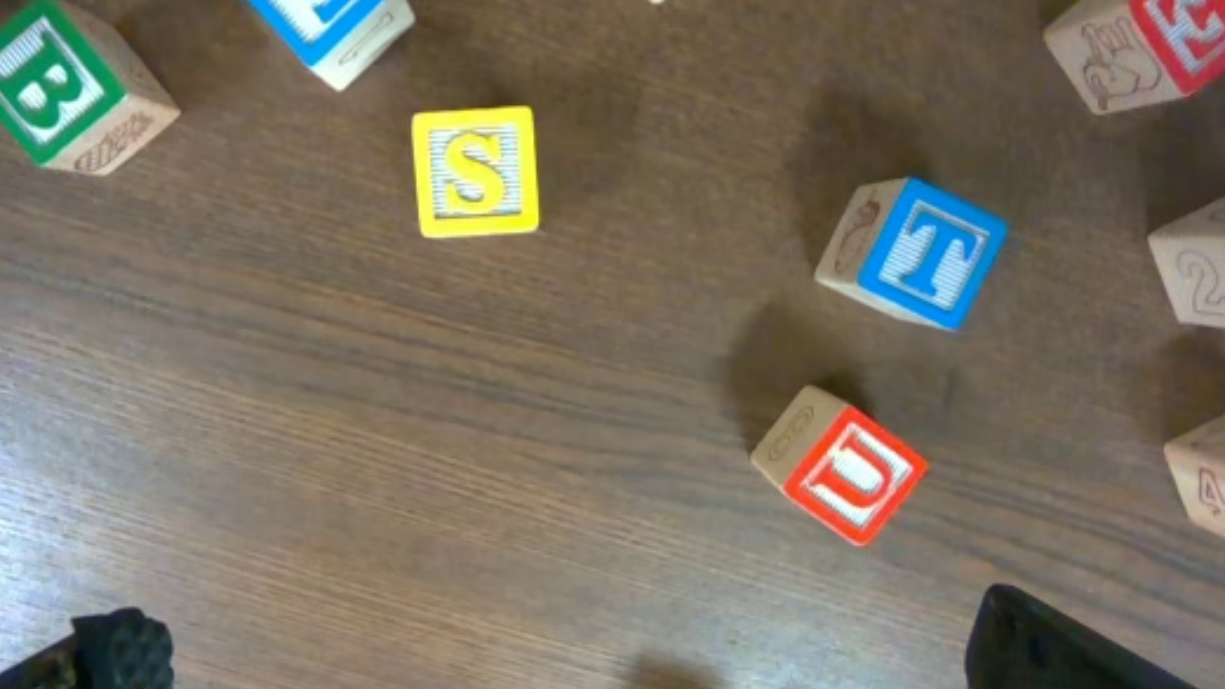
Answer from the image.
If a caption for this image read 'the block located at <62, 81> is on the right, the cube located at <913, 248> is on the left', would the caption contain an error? Yes
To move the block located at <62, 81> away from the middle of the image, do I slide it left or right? Left
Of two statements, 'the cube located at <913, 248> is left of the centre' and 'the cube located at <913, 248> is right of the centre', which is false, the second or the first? The first
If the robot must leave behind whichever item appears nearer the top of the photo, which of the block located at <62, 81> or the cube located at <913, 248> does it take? The cube
